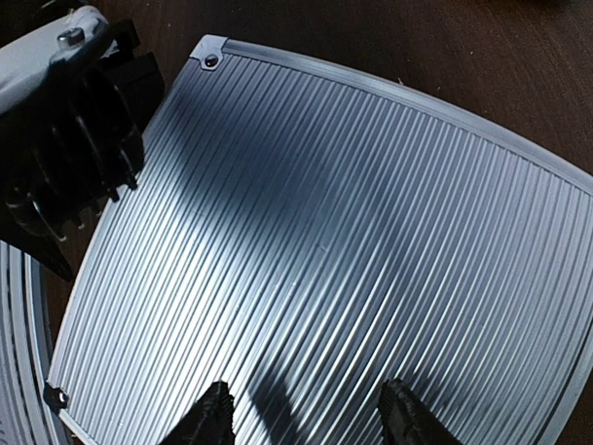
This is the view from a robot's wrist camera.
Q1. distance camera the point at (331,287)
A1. 104 mm.

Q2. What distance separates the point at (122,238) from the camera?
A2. 122 mm.

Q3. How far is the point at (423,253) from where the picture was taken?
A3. 100 mm.

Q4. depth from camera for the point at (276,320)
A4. 105 mm.

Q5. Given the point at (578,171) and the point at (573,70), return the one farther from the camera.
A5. The point at (573,70).

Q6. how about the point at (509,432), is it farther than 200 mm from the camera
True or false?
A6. False.

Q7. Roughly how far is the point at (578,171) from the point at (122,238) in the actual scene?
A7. 180 mm.

